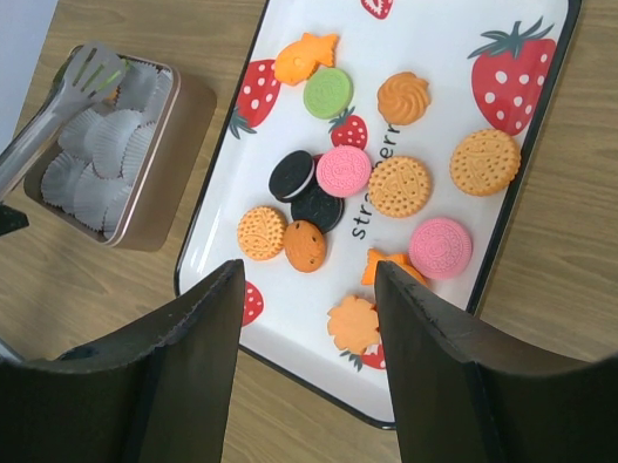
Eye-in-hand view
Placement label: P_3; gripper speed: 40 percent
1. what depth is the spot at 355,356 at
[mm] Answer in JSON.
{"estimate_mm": 352}
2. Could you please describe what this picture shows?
A robot gripper is held over a strawberry-patterned tray with toy-like cookies and fish shapes on it, next to a brown container of paper cups and a pair of tongs on a wooden surface.
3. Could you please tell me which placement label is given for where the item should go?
The item should go to the place labelled P_3.
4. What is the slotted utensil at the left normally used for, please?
Picking up or serving food
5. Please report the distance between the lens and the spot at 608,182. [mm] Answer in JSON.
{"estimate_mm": 290}
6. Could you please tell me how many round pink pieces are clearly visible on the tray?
Two
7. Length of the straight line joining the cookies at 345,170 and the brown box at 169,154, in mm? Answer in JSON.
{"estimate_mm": 177}
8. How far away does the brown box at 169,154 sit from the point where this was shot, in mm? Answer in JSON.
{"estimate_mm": 434}
